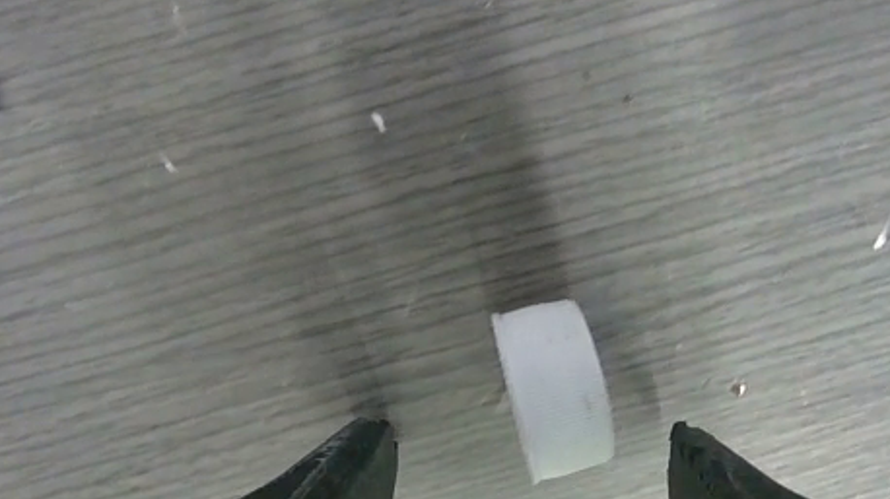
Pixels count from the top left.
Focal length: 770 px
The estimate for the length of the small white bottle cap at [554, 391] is 3.2 centimeters.
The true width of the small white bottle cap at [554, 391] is 1.7 centimeters.
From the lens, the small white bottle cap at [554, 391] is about 13.5 centimeters away.
